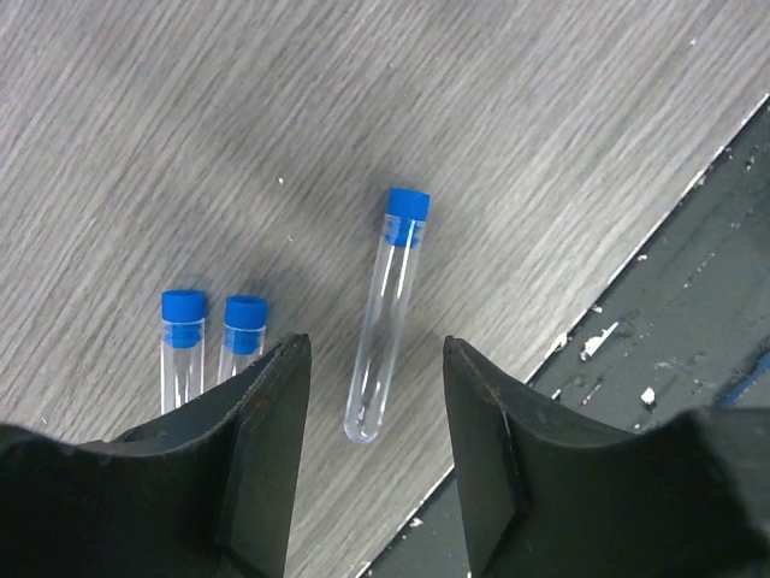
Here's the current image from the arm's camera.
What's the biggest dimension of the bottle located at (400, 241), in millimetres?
Around 88 millimetres.
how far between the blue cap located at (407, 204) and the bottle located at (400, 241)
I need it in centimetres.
Around 1.2 centimetres.
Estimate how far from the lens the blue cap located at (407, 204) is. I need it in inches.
Around 5.6 inches.
